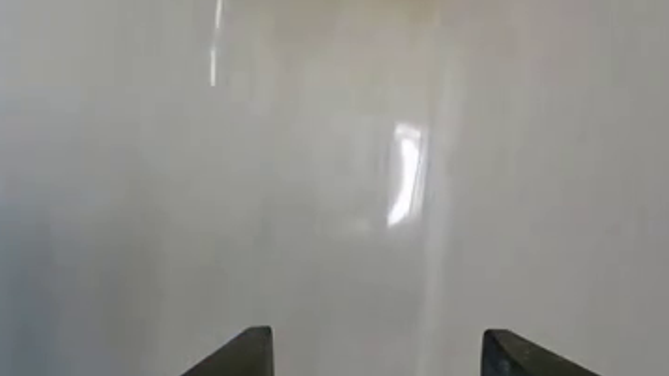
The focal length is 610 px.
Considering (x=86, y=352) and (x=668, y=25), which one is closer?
(x=86, y=352)

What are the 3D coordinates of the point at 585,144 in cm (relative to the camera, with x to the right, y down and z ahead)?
(10.5, -1.8, 25.7)

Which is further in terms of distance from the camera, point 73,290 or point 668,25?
point 668,25

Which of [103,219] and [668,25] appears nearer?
[103,219]

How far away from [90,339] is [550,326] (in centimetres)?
18.9

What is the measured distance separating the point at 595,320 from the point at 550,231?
0.043 m

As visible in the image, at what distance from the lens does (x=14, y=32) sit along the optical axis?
241 millimetres

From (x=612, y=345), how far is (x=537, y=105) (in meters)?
0.106

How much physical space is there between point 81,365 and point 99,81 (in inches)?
4.47

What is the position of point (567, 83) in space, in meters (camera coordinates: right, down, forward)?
(0.096, -0.043, 0.258)

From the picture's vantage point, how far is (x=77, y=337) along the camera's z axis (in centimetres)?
23.5

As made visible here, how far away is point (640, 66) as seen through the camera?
0.261m

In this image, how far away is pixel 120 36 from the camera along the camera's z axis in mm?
244

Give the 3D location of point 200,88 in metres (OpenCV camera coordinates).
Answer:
(-0.053, -0.039, 0.245)

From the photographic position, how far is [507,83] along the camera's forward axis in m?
0.256

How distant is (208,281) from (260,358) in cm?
15.7

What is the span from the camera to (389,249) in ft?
0.812

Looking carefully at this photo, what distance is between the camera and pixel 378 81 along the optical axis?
25.1cm

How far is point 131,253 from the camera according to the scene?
23.9cm

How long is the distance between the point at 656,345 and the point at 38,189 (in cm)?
26.5

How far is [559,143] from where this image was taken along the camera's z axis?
0.256 metres
